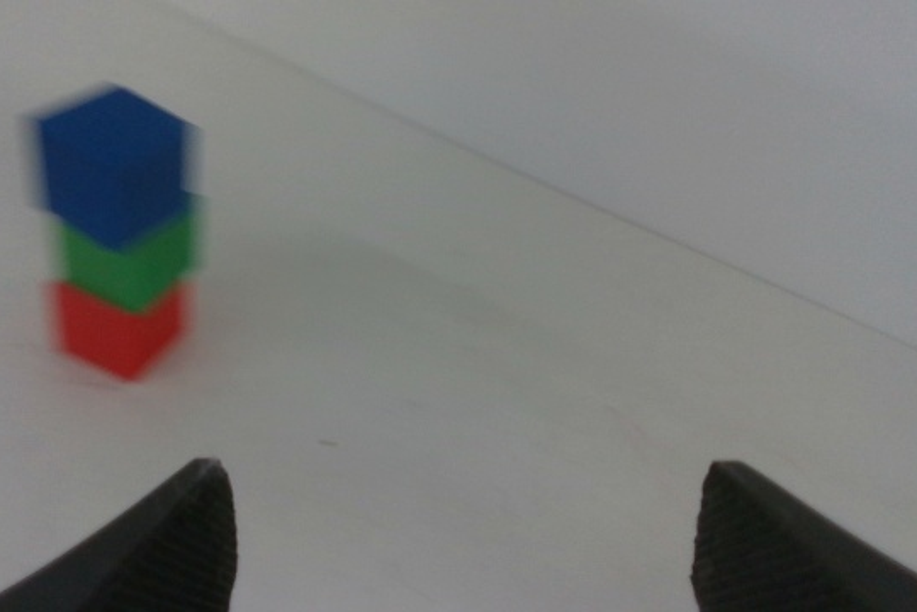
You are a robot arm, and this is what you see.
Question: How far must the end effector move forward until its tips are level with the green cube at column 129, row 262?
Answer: 26.4 cm

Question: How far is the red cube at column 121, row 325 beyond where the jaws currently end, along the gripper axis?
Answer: 27.9 cm

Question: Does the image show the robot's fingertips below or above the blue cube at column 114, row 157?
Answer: below

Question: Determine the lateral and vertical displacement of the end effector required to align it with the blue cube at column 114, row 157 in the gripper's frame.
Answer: 14.8 cm left, 1.3 cm up

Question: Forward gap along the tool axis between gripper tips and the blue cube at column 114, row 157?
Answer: 24.5 cm

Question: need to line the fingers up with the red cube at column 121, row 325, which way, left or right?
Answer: left

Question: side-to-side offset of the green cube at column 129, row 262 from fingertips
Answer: 15.6 cm left

